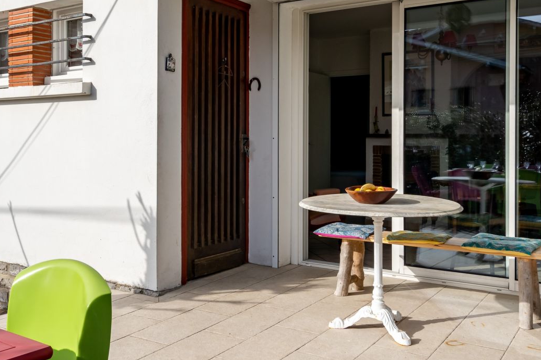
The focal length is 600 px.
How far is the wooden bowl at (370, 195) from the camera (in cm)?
335.5
